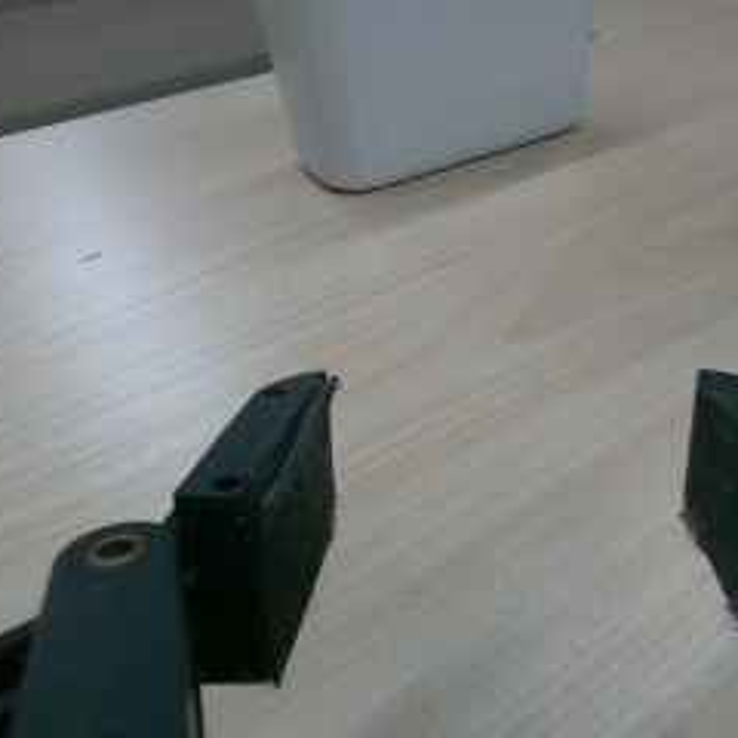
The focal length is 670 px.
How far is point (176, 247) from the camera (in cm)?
26.8
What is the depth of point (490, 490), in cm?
16.2
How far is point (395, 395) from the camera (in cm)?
19.1
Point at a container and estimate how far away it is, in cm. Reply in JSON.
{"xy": [422, 84], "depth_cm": 27.8}
